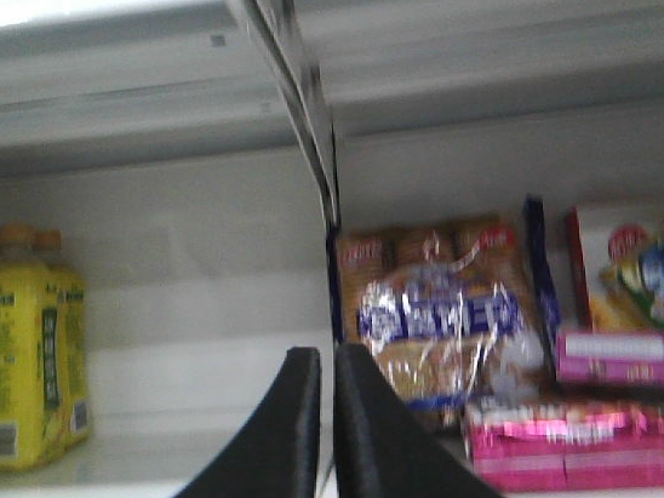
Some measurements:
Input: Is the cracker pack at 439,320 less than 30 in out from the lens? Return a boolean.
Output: True
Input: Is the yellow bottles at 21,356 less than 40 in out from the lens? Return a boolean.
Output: True
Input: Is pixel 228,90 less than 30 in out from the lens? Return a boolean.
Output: True
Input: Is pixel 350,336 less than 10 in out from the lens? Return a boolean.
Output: False
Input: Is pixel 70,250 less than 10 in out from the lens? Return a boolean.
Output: False
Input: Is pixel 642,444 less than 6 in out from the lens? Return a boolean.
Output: False
